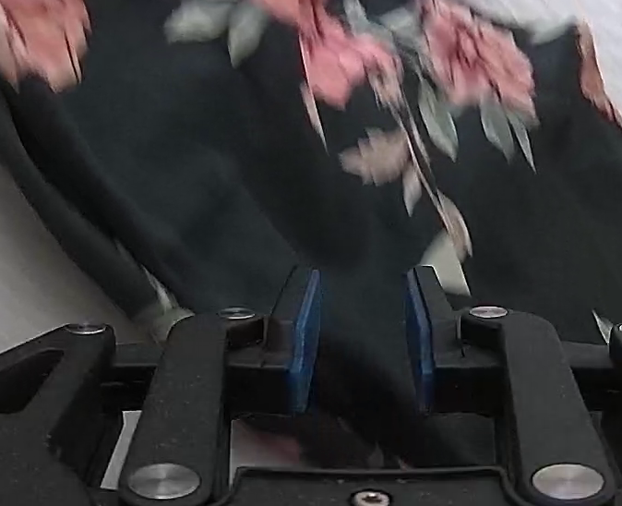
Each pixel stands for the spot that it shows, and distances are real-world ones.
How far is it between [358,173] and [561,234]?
113 millimetres

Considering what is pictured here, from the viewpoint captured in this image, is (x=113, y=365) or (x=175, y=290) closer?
(x=113, y=365)

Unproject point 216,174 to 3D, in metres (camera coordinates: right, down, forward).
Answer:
(-0.032, -0.026, 0.228)

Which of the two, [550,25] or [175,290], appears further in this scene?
[550,25]

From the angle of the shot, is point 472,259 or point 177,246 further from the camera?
point 472,259

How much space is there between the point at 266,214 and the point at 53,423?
161 mm

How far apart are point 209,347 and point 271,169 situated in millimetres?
151

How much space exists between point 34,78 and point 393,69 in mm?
163

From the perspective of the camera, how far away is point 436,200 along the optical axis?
278 mm

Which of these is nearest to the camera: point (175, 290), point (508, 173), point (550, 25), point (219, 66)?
point (175, 290)

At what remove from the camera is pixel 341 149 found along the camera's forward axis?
0.262 m

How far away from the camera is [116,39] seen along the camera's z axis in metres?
0.233

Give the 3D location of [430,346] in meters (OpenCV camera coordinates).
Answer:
(0.019, 0.015, 0.108)

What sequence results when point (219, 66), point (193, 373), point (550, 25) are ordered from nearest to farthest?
1. point (193, 373)
2. point (219, 66)
3. point (550, 25)

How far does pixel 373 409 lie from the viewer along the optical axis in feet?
0.620

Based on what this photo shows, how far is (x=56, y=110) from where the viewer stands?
7.82 inches

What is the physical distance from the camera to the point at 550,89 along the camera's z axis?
0.354 meters

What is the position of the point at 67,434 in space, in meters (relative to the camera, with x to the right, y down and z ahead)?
(-0.029, 0.023, 0.078)

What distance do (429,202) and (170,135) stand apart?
10.8cm

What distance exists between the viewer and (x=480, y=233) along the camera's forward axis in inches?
11.04

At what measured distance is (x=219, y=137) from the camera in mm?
235

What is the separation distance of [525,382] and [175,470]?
4.4 cm

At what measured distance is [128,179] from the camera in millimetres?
209
